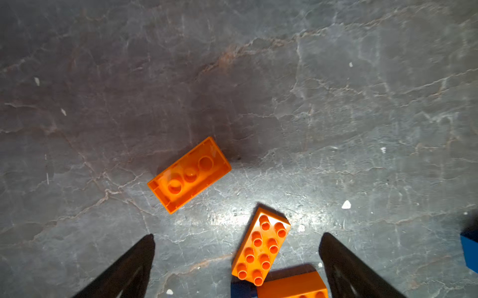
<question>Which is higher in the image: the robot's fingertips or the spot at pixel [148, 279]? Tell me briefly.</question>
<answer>In the image, the robot's fingertips appear higher than the spot at pixel [148, 279].</answer>
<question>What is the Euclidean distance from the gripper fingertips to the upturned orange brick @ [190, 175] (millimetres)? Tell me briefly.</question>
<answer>The Euclidean distance from the gripper fingertips to the upturned orange brick @ [190, 175] is 66mm.</answer>
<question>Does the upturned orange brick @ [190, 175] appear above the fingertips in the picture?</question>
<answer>Yes.</answer>
